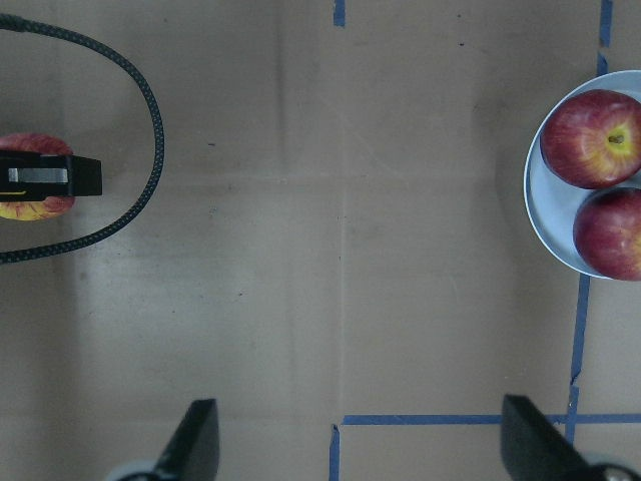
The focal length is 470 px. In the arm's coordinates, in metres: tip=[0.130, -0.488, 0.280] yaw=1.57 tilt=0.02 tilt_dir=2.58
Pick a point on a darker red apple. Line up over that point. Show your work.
Darker red apple: pixel (608, 217)
Spot straight below the gripper: (334, 277)
Offset right in the image ~ 0.226 m
Offset up in the image ~ 0.053 m
Image right, in the arm's axes = (cos(yaw), sin(yaw)) = (cos(1.57), sin(1.57)) = (0.001, 1.000)
Image up, in the arm's axes = (-sin(yaw), cos(yaw)) = (-1.000, 0.001)
Move = offset right * image right + offset up * image up = 0.226 * (0.001, 1.000) + 0.053 * (-1.000, 0.001) = (-0.053, 0.226) m
Target = tip + move = (0.130, -0.488) + (-0.053, 0.226) = (0.077, -0.262) m
Distance to move = sqrt((-0.053)**2 + 0.226**2) = 0.232 m
Already lined up (within 0.02 m)? 0.232 >= 0.02, so no
